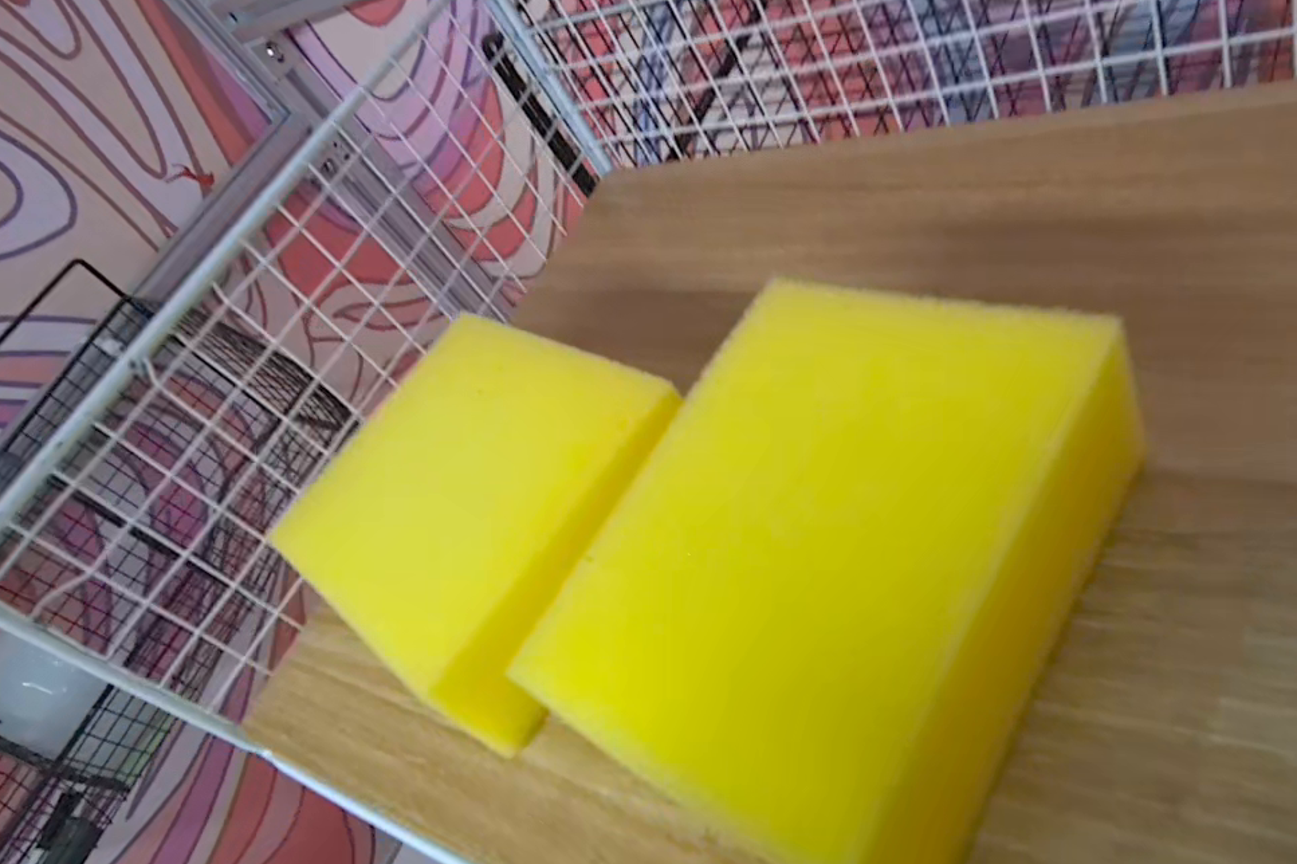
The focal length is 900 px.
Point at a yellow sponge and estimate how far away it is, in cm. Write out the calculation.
Position in the image: (801, 627)
Endpoints: (709, 818), (1037, 310)
Size in pixels = √((1037 - 709)² + (818 - 310)²) = 605 px
True size ≈ 8.5 cm
Depth = focal length × true size / size in pixels = 900 × 8.5 / 605 = 12.6 cm
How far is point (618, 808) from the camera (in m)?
0.161
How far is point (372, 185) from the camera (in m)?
0.737
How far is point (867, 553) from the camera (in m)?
0.130
